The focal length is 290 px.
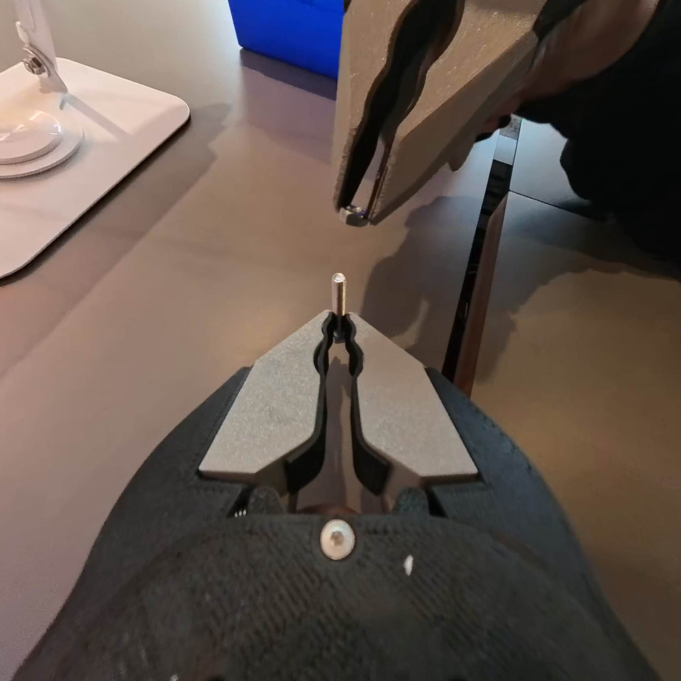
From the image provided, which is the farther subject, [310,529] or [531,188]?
[531,188]

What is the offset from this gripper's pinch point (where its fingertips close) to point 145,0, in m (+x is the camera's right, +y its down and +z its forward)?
(-0.233, -0.392, 0.190)

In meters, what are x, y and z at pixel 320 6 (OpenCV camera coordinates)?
(-0.019, -0.304, 0.260)

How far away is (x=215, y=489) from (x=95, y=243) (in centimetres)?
21.8

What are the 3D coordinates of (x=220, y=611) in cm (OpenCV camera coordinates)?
(-1.8, 4.0, 4.2)

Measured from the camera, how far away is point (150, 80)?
0.277 m

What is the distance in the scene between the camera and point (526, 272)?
0.222 meters

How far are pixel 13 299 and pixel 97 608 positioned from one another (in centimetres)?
21.5

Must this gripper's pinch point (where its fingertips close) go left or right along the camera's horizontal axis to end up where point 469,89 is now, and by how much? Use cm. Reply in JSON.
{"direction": "right", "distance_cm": 3.8}

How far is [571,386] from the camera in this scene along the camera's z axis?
185 mm

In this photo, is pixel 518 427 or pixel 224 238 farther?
pixel 224 238

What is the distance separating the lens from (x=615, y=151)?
0.186 metres

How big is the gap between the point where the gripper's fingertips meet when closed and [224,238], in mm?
117

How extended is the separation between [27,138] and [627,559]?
0.468 meters

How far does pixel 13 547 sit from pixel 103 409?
2.46 inches

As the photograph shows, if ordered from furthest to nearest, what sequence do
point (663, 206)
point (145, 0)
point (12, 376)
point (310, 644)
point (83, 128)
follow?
point (145, 0) → point (83, 128) → point (663, 206) → point (12, 376) → point (310, 644)

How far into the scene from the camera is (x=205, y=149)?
245 millimetres

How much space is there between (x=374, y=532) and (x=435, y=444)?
0.091ft

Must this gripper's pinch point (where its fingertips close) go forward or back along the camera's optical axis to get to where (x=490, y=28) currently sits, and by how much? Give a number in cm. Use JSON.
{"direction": "back", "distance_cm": 7.0}

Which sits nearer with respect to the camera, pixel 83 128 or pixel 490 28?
pixel 490 28

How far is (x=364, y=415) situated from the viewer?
0.257 feet

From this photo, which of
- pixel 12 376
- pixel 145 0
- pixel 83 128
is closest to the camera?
pixel 12 376

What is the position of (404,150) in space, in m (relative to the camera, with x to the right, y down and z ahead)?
(0.021, -0.061, 0.092)

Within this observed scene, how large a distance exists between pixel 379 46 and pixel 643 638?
0.272 m

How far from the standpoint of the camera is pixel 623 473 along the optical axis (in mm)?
165

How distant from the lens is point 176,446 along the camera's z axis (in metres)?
0.070

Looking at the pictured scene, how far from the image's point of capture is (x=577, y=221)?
0.253m
